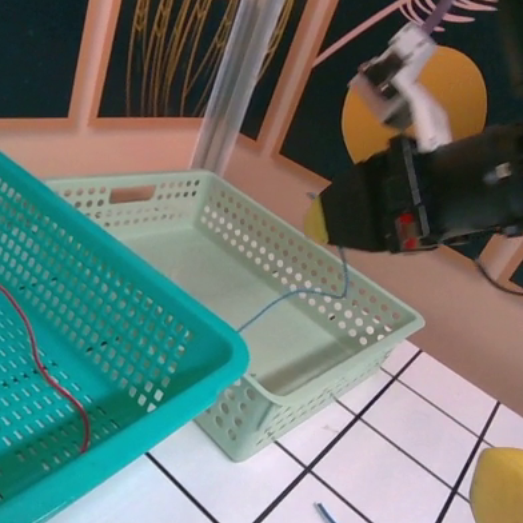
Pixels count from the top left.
Q: need to line the fingers up with the teal plastic basket near (168, 343), which way, left or right?
A: Should be left.
Q: How far should I advance the hand so its fingertips are level with the teal plastic basket near (168, 343)?
A: Roughly 25.9 cm ahead of the tips.
